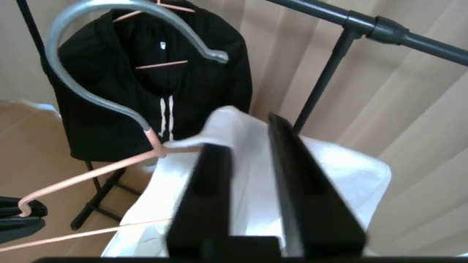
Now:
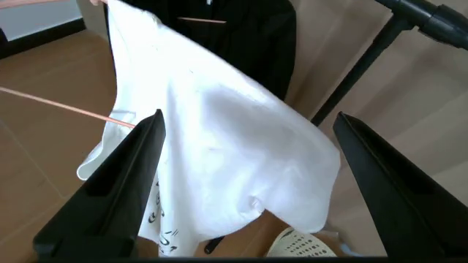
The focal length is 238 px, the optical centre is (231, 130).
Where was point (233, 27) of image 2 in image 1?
[193, 64]
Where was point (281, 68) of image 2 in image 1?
[242, 90]
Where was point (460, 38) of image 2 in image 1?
[399, 38]
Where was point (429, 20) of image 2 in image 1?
[374, 29]
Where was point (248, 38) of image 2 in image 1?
[208, 71]
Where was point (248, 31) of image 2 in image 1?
[206, 65]
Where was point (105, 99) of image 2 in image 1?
[46, 171]
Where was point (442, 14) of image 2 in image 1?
[382, 23]
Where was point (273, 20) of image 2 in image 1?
[227, 50]
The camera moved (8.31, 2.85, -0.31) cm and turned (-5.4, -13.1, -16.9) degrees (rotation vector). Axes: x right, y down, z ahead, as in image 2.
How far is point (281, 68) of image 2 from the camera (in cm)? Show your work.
Same point in image 1: (242, 90)
Lens distortion: small
Without the rotation = (242, 90) rotated by (5.4, 13.1, 16.9) degrees = (314, 78)
Shift in x = 314 - 281 = 33 px
Pixels from centre = 314 - 231 = 83 px
Depth = (focal length · move right - pixels from centre · move ahead) / shift = (238 · 8.31 - 83 · (-0.31)) / 33 = (1977.78 - (-25.73)) / 33 = 2003.51 / 33 = 60.7 cm
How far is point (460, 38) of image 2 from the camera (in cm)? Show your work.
Same point in image 1: (399, 38)
Lens distortion: small
Without the rotation = (399, 38) rotated by (5.4, 13.1, 16.9) degrees = (539, 63)
Shift in x = 539 - 460 = 79 px
Pixels from centre = 539 - 231 = 308 px
Depth = (focal length · move right - pixels from centre · move ahead) / shift = (238 · 8.31 - 308 · (-0.31)) / 79 = (1977.78 - (-95.48)) / 79 = 2073.26 / 79 = 26.2 cm
